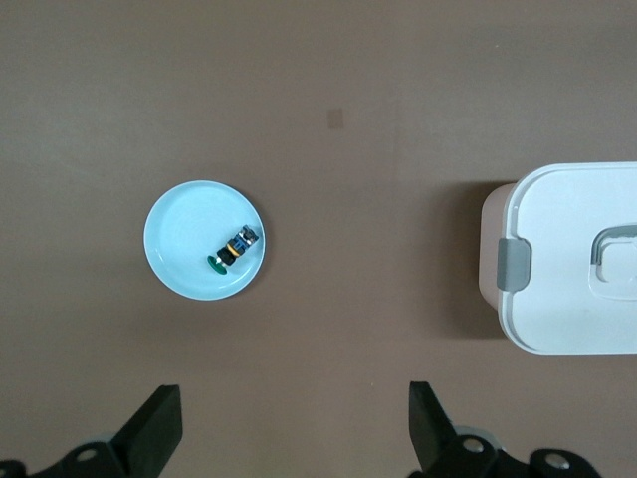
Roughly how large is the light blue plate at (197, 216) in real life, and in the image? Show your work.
Real size ≈ 18.7 cm
Edge pixels: (144, 240), (265, 240)
Size in the image = 265 - 144 = 121 px
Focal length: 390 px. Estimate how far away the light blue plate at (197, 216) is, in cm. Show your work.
Distance = focal length × real size / size in the image = 390 × 18.7 / 121 = 60.3 cm
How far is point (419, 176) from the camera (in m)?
0.60
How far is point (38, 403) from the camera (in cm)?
64.7
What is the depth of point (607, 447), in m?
0.67
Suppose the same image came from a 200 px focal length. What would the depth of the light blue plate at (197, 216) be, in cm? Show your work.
Distance = focal length × real size / size in the image = 200 × 18.7 / 121 = 30.9 cm
